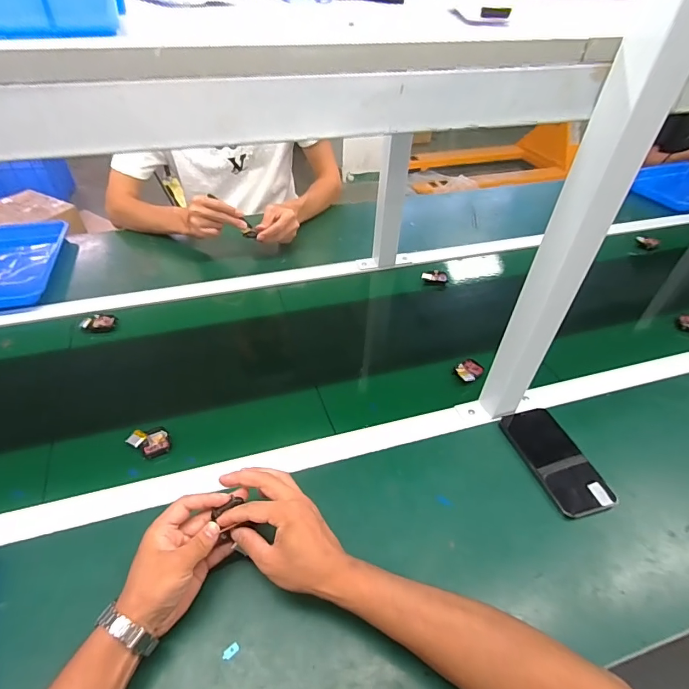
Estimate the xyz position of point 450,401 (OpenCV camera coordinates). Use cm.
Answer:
(16.3, 9.4, 64.5)

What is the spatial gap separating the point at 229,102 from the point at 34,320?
64.0cm

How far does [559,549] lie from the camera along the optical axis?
0.450 m

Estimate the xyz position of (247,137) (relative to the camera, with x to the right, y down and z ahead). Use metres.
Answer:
(-0.070, -0.143, 0.320)

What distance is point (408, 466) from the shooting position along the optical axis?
0.519 metres

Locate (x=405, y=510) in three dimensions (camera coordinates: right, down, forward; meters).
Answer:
(0.072, 0.202, 0.477)

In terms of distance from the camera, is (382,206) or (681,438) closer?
(681,438)

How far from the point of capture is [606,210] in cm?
41.3

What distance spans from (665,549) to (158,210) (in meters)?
1.021

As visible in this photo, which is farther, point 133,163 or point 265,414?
point 133,163

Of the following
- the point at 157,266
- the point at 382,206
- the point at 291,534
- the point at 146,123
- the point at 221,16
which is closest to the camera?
the point at 146,123

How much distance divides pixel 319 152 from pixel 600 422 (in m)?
0.869

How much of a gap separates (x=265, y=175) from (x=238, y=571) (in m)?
0.935

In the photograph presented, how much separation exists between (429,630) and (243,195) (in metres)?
1.027

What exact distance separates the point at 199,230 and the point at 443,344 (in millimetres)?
566

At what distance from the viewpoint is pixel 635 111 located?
0.361 metres

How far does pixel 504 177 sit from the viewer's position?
2.481m

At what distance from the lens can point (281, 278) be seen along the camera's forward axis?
0.855 metres

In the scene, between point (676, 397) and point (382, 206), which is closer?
point (676, 397)

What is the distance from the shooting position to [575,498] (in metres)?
0.488

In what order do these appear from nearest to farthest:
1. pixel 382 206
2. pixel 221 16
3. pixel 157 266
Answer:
pixel 221 16, pixel 382 206, pixel 157 266

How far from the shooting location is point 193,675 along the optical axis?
0.341 meters

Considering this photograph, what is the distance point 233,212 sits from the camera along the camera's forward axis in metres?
0.862
